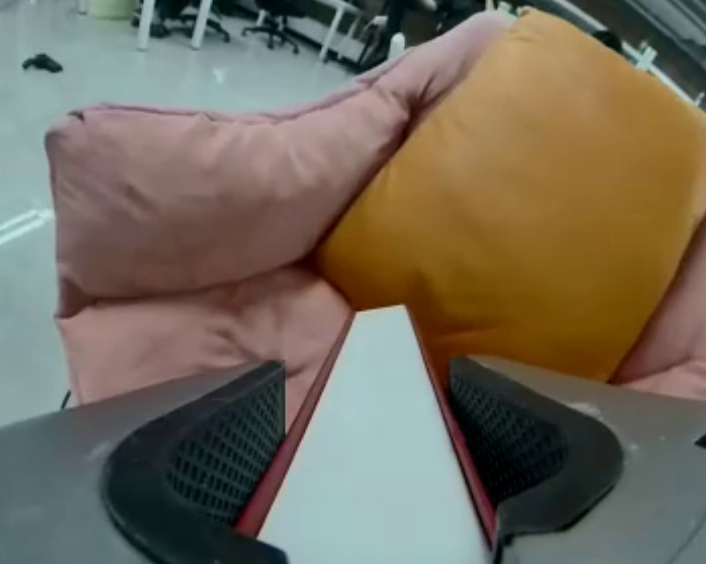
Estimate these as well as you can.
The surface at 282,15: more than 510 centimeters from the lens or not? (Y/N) N
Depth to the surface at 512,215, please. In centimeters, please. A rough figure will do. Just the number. 27
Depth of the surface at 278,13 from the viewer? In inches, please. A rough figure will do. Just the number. 92
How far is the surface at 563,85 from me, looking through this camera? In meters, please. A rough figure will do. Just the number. 0.26
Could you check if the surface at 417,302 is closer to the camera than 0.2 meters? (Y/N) N
